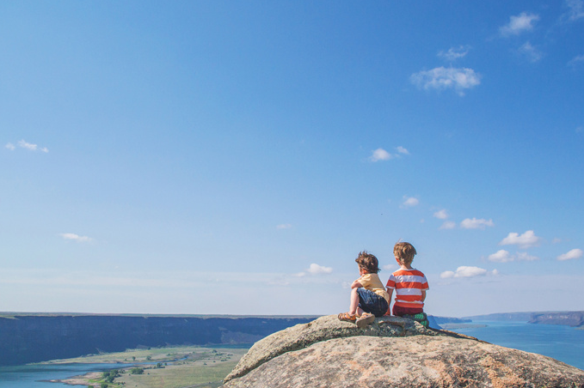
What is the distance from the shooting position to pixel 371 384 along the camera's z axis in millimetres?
4558

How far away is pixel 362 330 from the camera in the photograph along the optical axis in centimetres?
590

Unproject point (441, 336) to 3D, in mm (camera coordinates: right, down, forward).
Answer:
(2088, 2028, 5643)

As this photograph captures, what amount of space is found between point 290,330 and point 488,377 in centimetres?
316

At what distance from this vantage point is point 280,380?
204 inches

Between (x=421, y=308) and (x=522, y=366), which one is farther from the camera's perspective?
(x=421, y=308)

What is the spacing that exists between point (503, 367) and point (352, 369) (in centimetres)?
171

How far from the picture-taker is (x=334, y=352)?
541cm

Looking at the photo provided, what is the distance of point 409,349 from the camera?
520cm

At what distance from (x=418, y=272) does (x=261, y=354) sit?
2778mm

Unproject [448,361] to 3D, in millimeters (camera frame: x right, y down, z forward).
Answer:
(1853, 2016, 4778)

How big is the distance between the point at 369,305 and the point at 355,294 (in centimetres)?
25

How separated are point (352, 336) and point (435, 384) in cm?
161

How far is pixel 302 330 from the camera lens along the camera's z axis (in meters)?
6.29

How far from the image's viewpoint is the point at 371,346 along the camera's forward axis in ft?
17.8

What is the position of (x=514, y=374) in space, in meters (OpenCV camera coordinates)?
(2.49, 2.05, 4.53)

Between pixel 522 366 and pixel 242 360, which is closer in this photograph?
pixel 522 366

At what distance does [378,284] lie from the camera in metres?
6.24

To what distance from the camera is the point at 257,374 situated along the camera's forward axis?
19.0ft

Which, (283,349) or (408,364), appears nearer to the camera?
(408,364)

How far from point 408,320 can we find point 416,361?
1.17m
